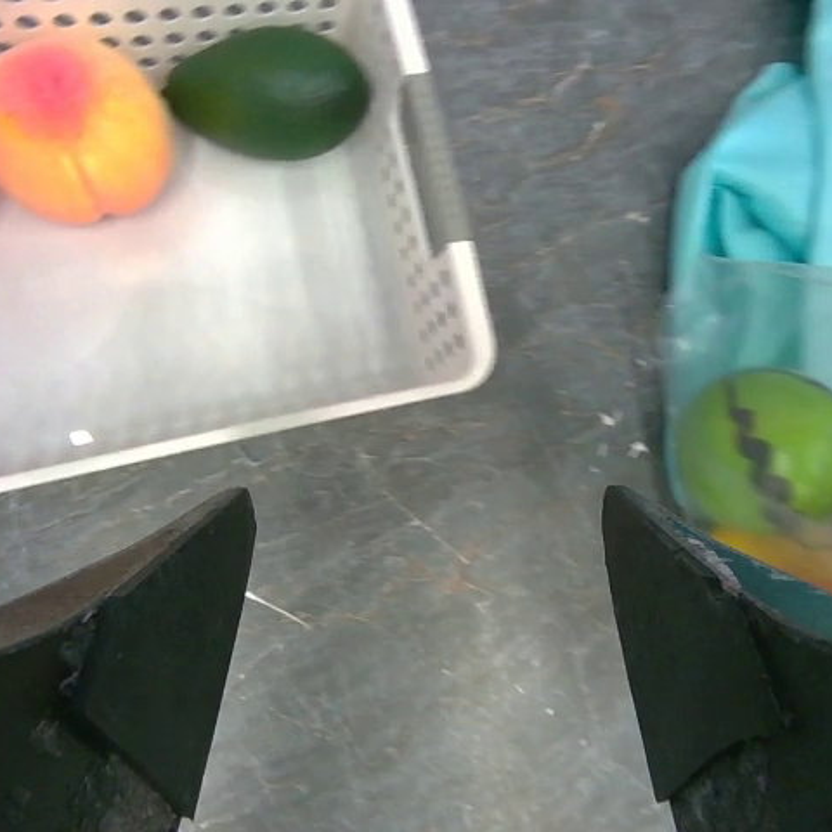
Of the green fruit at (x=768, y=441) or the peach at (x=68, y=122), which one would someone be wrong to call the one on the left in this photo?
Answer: the green fruit
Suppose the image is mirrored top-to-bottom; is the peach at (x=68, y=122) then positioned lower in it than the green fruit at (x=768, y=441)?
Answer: yes
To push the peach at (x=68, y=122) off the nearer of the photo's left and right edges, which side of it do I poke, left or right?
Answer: right
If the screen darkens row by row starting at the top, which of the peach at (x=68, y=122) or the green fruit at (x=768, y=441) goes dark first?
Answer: the peach
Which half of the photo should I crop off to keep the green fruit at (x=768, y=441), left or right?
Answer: left
